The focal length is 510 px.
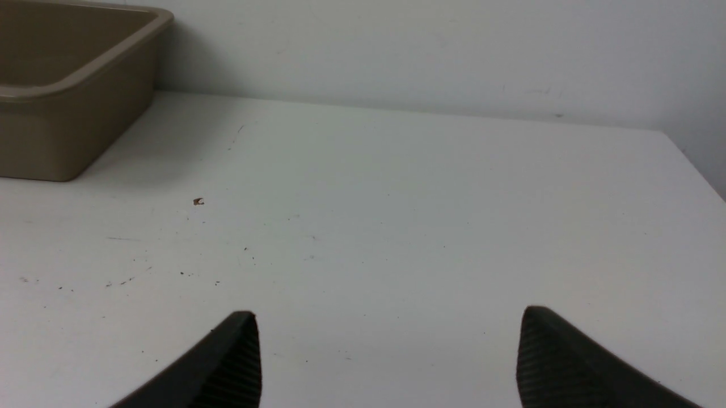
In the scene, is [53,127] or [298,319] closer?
[298,319]

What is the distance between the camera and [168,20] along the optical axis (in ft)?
1.634

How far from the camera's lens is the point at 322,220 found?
39.9cm

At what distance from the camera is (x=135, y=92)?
0.498 m

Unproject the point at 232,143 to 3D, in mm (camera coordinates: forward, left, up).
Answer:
(495, 135, 68)

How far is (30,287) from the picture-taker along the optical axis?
329mm

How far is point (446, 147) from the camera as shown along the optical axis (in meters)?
0.507

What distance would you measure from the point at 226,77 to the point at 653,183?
1.479 feet

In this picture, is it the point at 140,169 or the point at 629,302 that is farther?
the point at 140,169

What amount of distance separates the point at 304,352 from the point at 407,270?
0.320 feet

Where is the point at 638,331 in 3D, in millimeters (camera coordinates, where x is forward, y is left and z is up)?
(320, -164, -73)

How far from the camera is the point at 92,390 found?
0.887 feet

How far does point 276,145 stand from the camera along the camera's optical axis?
0.494 meters

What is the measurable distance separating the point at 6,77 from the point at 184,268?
389mm

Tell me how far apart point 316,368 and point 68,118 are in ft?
0.902

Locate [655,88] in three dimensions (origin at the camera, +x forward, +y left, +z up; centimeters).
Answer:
(55.5, -30.2, 13.4)

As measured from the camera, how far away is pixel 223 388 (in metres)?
0.093

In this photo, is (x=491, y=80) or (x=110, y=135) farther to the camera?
(x=491, y=80)

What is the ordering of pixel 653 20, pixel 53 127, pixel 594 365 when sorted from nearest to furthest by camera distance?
pixel 594 365 → pixel 53 127 → pixel 653 20

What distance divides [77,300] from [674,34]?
1.891 ft

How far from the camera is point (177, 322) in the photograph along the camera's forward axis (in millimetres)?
311

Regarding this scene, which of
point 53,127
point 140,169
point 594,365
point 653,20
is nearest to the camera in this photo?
point 594,365

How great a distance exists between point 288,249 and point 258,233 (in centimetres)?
3.0
